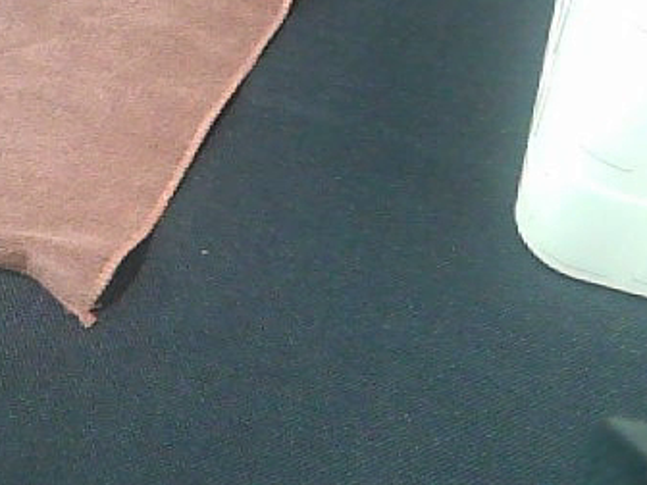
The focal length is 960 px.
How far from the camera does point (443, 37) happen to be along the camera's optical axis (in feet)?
1.681

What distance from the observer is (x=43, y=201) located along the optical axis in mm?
417

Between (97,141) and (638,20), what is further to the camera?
(97,141)

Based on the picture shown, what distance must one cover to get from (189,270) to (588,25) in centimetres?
18.4

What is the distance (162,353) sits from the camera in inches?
14.94

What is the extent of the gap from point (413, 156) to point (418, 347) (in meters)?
0.105

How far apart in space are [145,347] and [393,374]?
9.9 centimetres

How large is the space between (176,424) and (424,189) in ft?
0.531

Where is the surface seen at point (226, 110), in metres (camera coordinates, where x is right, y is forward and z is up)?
(-0.047, 0.465, 0.064)

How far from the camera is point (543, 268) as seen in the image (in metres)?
0.425

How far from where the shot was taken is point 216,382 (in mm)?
374

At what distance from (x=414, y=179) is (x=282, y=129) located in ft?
0.222

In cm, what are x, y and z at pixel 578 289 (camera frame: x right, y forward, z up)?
(10.8, 42.0, -2.0)

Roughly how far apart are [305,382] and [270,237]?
2.86 inches

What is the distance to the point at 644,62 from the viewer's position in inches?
12.43

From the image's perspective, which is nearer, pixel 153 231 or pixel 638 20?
pixel 638 20

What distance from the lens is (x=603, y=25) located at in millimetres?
320

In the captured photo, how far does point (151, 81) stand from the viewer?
18.48 inches

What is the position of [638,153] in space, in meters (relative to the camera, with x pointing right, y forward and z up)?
(0.109, 0.347, 0.031)

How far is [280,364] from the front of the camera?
38.2cm
